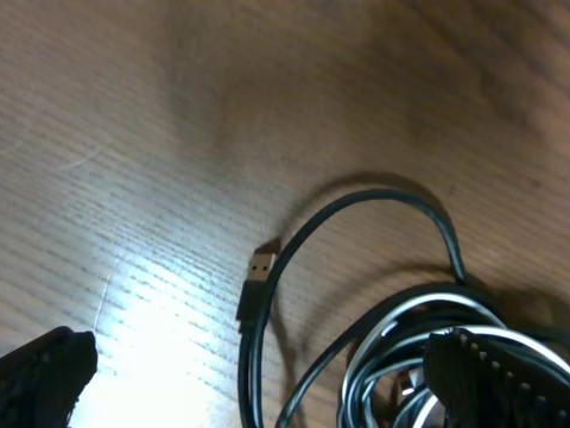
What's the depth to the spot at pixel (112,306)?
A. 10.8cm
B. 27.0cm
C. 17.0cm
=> C.
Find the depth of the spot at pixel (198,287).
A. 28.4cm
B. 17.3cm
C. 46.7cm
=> B.
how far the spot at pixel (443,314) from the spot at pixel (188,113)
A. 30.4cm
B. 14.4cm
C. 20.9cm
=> B.
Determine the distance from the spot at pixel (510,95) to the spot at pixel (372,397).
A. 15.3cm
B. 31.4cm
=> A.
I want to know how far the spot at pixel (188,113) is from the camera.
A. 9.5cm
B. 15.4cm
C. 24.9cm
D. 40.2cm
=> B.
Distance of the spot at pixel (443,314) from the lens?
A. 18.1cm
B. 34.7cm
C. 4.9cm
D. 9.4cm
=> A.
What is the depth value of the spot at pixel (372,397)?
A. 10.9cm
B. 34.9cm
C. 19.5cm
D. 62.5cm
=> C.
